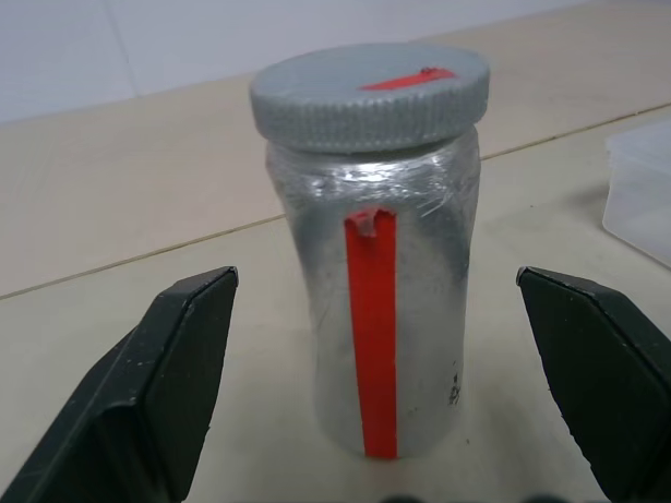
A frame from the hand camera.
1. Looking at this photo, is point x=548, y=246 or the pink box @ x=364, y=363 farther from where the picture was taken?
No pink box visible.
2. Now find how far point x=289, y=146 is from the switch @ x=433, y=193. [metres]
Not in this picture.
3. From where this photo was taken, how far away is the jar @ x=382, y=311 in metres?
0.094
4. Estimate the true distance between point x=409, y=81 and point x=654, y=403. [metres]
0.063
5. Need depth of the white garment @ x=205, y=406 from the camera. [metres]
White garment not visible.
